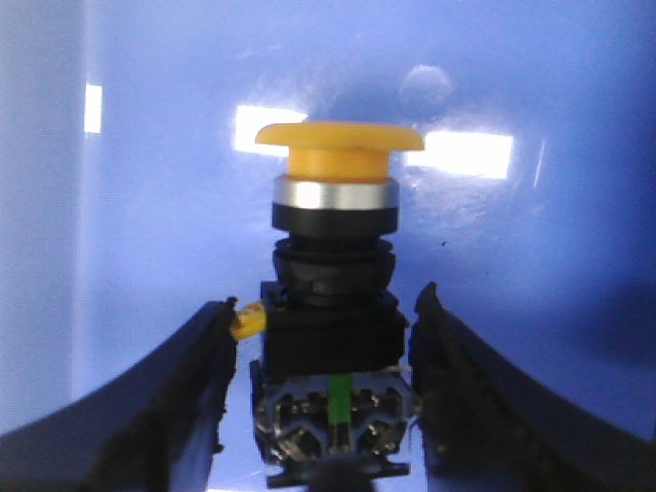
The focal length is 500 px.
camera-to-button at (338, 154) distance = 10.9 centimetres
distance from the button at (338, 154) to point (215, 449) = 6.7 centimetres
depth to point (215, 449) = 10.5 centimetres
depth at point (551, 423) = 7.3 centimetres
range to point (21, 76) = 14.1 centimetres
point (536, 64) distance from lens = 15.2 centimetres
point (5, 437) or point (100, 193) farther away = point (100, 193)
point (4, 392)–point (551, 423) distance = 15.5 centimetres
